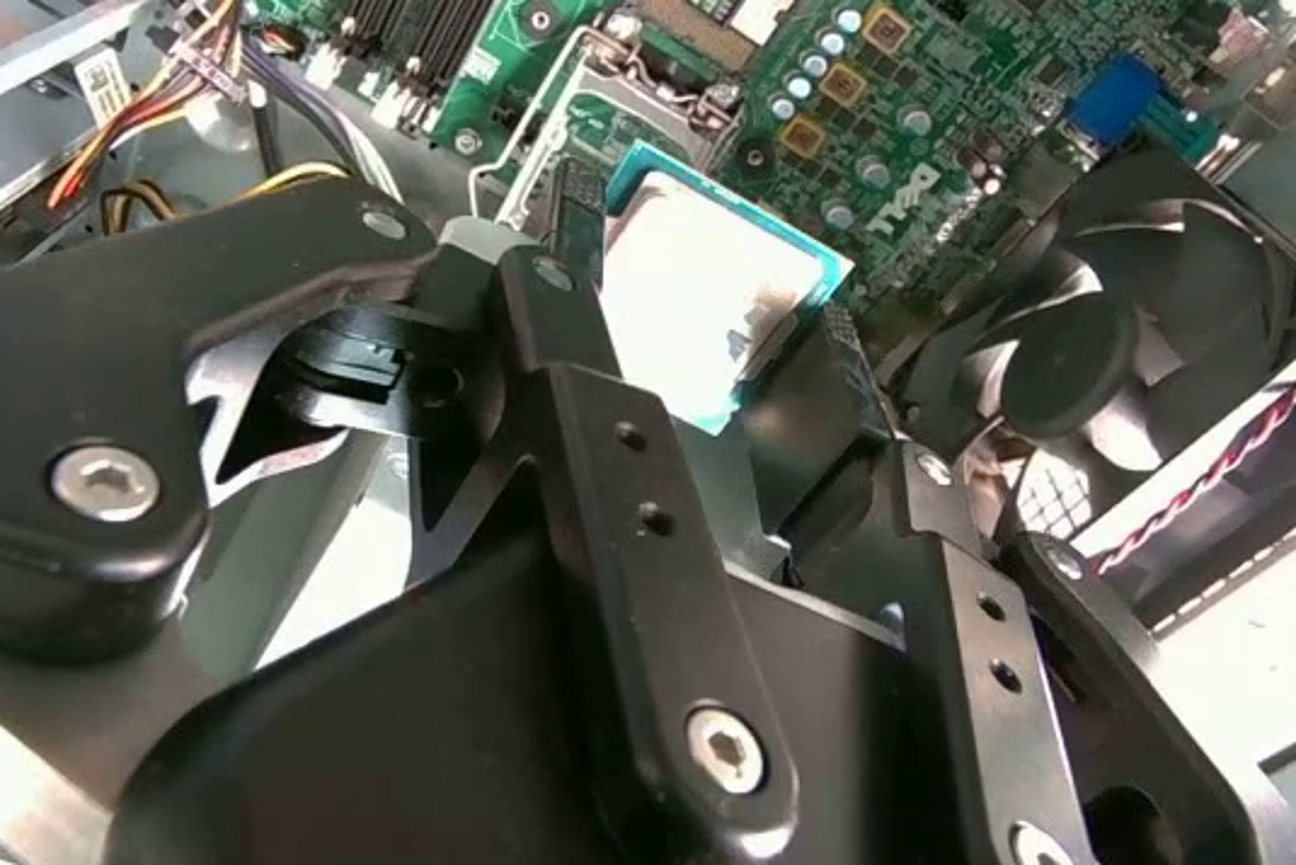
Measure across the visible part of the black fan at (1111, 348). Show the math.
Real span ≈ 6.3 cm
Edge pixels: (1022, 442), (1238, 215)
Span in the image = √((1238 − 1022)² + (442 − 215)²) = 313 px
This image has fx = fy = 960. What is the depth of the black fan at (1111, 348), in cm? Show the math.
Depth = focal length × real span / span in the image = 960 × 6.3 / 313 = 19.3 cm
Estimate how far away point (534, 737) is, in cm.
6.7
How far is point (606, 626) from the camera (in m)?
0.07
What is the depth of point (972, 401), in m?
0.24
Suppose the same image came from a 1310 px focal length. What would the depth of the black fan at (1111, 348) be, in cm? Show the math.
Depth = focal length × real span / span in the image = 1310 × 6.3 / 313 = 26.4 cm
